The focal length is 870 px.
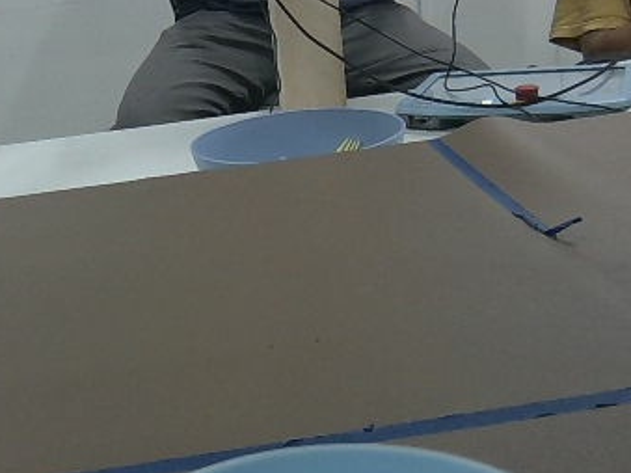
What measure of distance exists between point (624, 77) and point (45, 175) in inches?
30.43

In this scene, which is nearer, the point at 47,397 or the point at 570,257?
the point at 47,397

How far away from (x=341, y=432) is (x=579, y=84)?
942 millimetres

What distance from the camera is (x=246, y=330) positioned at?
1.367 feet

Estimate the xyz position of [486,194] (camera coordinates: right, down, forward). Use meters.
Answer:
(0.110, -0.027, 0.568)

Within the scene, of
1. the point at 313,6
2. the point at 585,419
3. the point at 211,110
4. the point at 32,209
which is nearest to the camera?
the point at 585,419

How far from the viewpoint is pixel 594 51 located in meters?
1.74

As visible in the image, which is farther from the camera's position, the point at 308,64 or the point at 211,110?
the point at 211,110

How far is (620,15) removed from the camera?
5.687 feet

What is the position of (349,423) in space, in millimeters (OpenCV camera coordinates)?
(13, 72, 332)

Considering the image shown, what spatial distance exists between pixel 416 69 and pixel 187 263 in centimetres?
107.8

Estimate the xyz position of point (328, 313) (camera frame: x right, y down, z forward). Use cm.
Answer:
(0.6, 3.8, 42.4)

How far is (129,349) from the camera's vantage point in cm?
40.9

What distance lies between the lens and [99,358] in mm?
403

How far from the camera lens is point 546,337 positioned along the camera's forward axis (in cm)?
38.2

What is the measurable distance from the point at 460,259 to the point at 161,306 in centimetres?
16.3

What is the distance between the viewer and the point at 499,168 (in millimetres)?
616

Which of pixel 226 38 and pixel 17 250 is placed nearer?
pixel 17 250

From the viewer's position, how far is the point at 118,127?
1405mm

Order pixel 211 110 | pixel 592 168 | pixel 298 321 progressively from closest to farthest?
pixel 298 321
pixel 592 168
pixel 211 110

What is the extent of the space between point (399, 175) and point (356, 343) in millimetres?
254

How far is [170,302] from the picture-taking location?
1.495 feet

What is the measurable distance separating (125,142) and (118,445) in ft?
3.18
